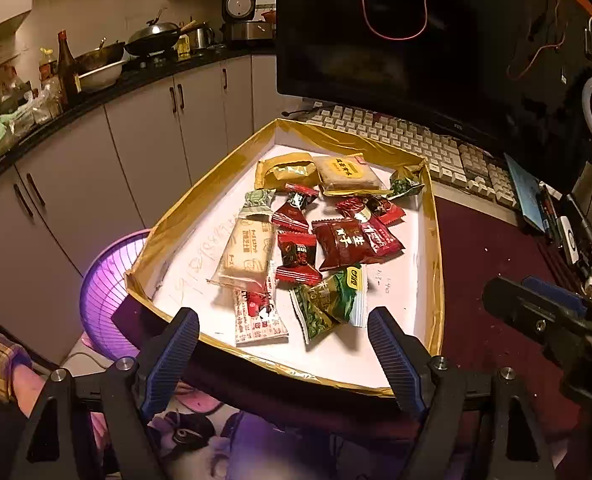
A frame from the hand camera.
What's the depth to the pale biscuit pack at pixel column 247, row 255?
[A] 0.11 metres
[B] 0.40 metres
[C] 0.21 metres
[C]
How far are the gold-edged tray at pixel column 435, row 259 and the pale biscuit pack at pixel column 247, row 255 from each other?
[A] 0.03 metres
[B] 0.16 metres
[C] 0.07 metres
[B]
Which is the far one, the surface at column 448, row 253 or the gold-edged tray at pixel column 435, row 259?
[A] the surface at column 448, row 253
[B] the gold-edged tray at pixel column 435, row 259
[A]
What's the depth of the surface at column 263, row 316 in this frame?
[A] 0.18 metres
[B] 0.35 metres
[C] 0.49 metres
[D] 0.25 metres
[A]
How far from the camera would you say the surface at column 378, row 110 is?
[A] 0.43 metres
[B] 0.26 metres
[A]
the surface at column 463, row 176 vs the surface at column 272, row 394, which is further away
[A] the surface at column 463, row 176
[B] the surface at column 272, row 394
[A]
